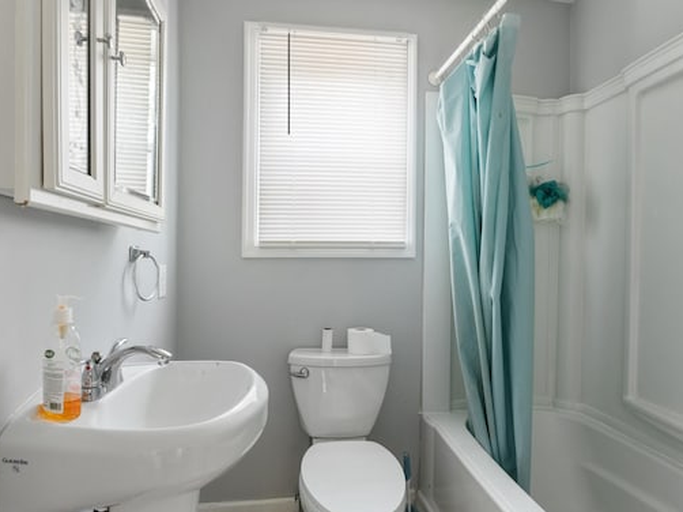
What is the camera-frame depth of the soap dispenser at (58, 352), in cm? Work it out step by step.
Edges: (65, 300), (54, 421)
Physical size across the line of sight ~ 22.3 cm
Apparent size = sqrt((65 - 54)**2 + (421 - 300)**2) = 121 px
Focal length ~ 440 px
Depth = focal length * physical size / apparent size = 440 * 22.3 / 121 = 81.1 cm
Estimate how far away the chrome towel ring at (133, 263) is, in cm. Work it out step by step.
Edges: (137, 247), (148, 301)
Physical size across the line of sight ~ 18.1 cm
Apparent size = sqrt((148 - 137)**2 + (301 - 247)**2) = 55 px
Depth = focal length * physical size / apparent size = 440 * 18.1 / 55 = 144.8 cm
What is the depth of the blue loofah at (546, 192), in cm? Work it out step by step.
Edges: (529, 194), (568, 194)
Physical size across the line of sight ~ 17.5 cm
Apparent size = 568 - 529 = 39 px
Depth = focal length * physical size / apparent size = 440 * 17.5 / 39 = 197.4 cm
